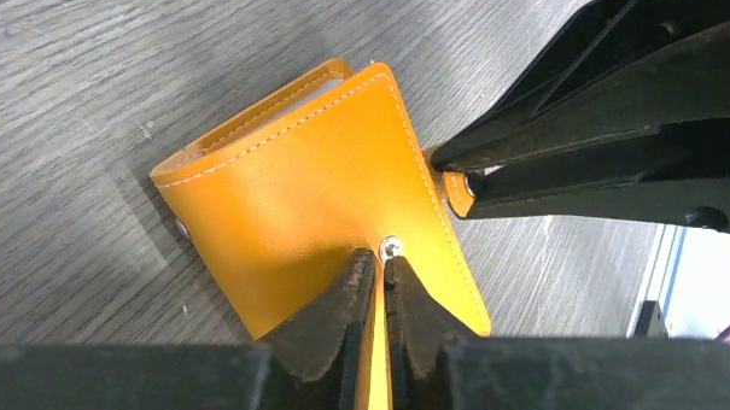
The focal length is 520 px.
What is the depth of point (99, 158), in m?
0.12
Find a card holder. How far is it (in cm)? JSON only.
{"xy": [303, 183], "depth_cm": 13.5}
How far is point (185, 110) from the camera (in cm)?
14.1
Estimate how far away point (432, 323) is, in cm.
9.0
